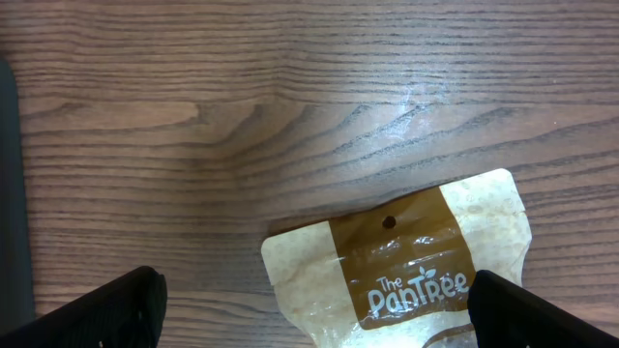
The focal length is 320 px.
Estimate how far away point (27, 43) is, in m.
0.19
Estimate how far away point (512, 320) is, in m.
0.07
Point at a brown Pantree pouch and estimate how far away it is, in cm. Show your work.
Location: (372, 270)
Opposite edges: (287, 318), (528, 244)
Span in pixels = √((528 − 287)² + (318 − 244)²) = 252 px
Real span ≈ 14.7 cm
Distance = focal length × real span / span in pixels = 320 × 14.7 / 252 = 18.7 cm
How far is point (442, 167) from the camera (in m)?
0.19
